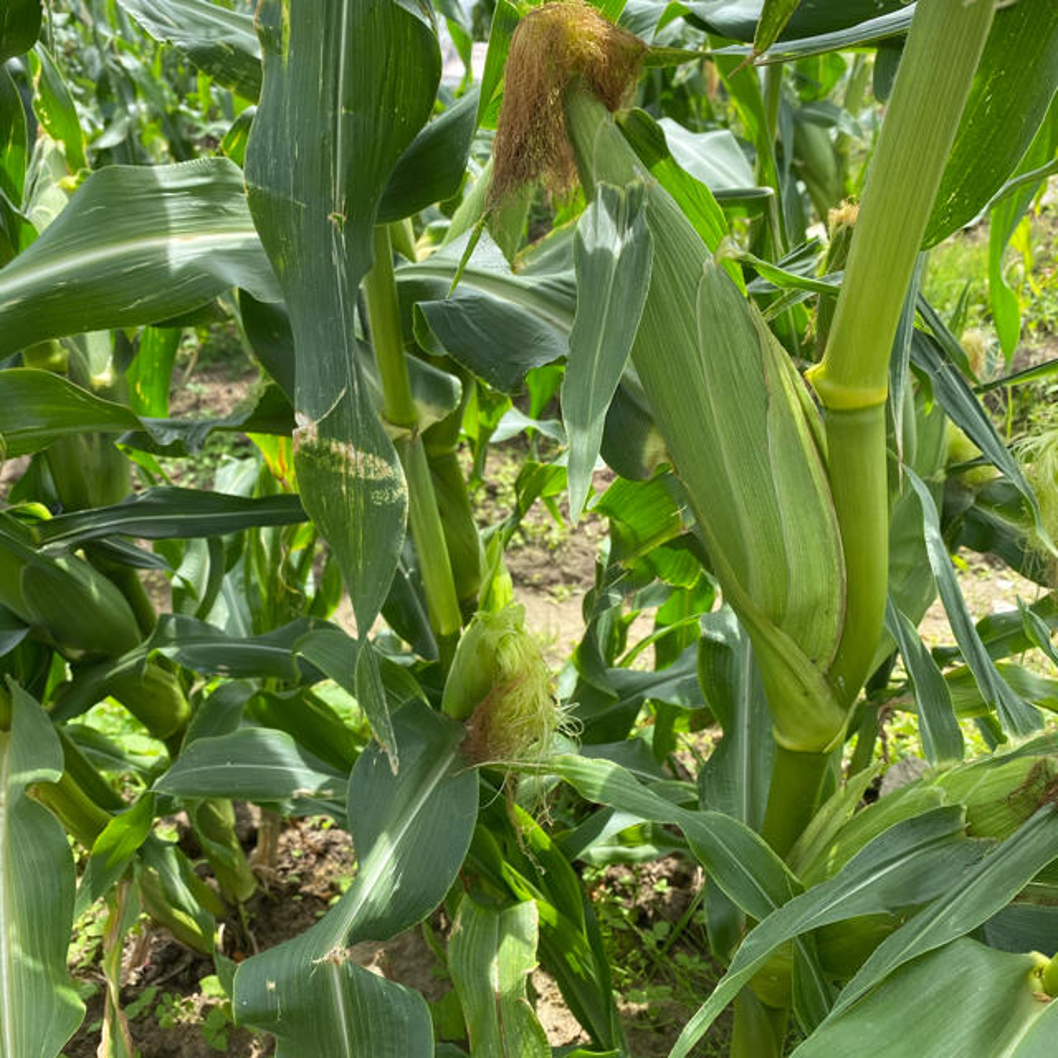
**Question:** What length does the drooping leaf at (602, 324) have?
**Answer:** about 14.4 cm

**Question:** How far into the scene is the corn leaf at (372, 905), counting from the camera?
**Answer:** about 79.8 cm

